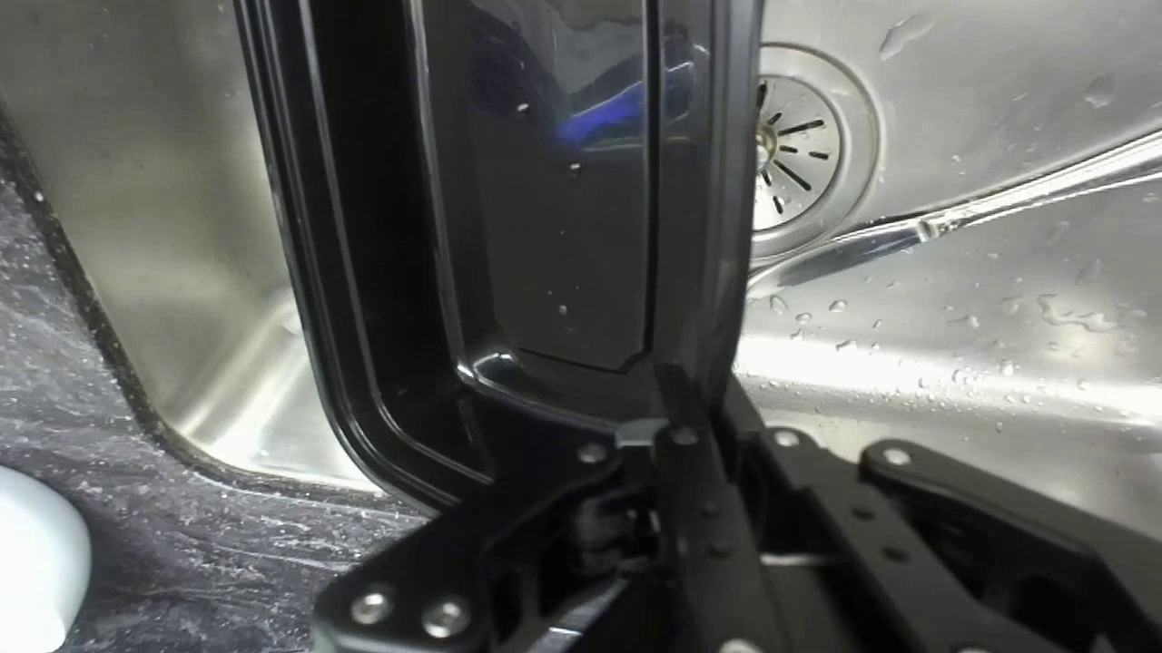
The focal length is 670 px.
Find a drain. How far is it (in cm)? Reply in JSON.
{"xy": [796, 134], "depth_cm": 32.0}
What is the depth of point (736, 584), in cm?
8.0
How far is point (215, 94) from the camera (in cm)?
33.8
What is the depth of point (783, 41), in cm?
29.5
